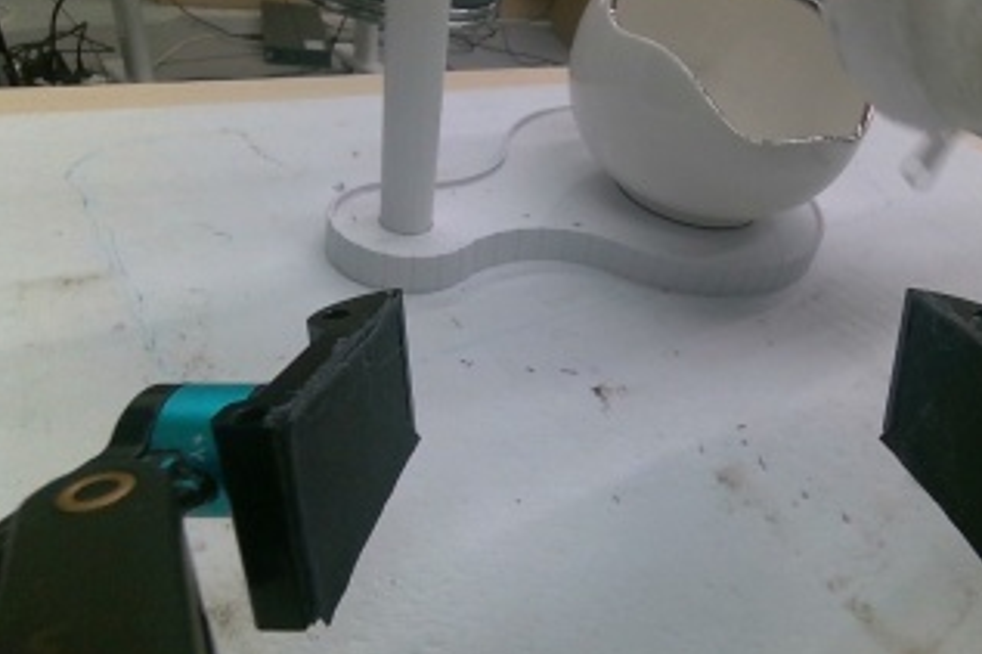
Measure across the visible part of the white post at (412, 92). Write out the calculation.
True size: about 1.9 cm
Endpoints: (386, 91), (442, 95)
Apparent size = sqrt((442 - 386)^2 + (95 - 91)^2) = 56 px
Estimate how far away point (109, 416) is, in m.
0.18
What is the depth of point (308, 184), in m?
0.30
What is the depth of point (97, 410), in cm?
18.4
